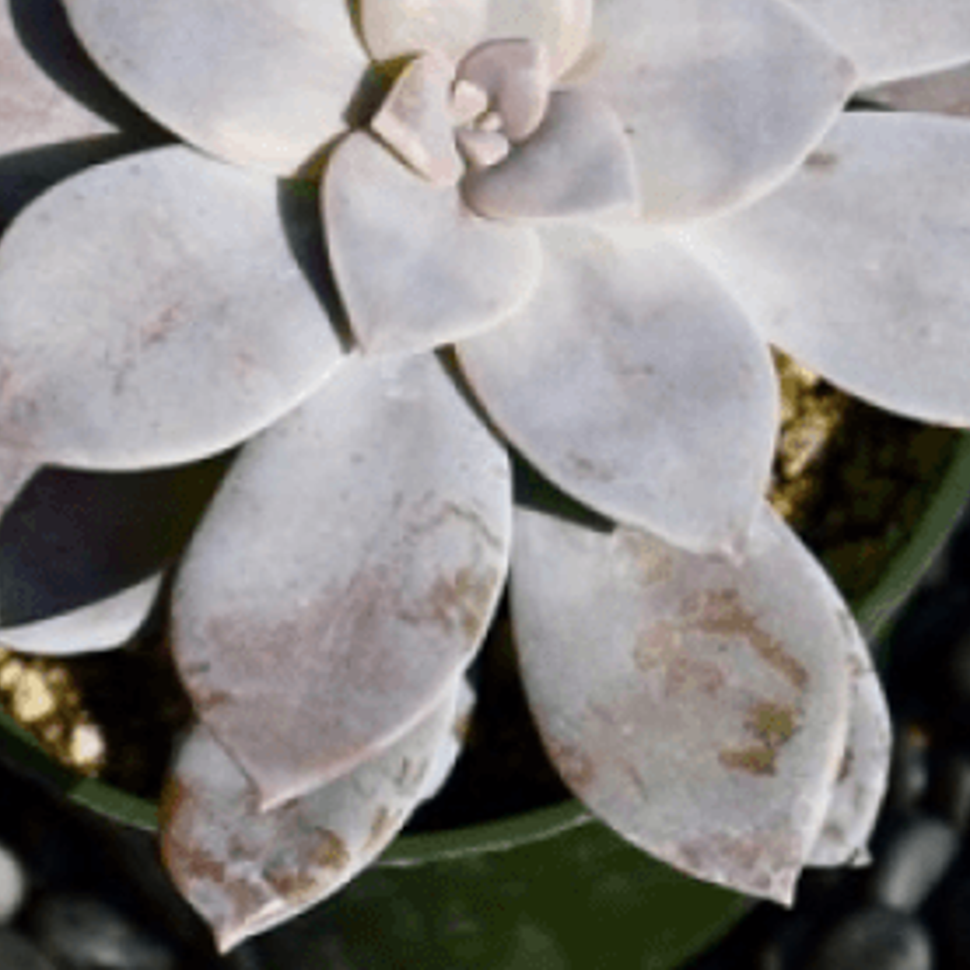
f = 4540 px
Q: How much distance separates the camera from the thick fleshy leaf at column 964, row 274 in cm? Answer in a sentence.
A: From the viewpoint of this photo, the thick fleshy leaf at column 964, row 274 is 36.8 centimeters away.
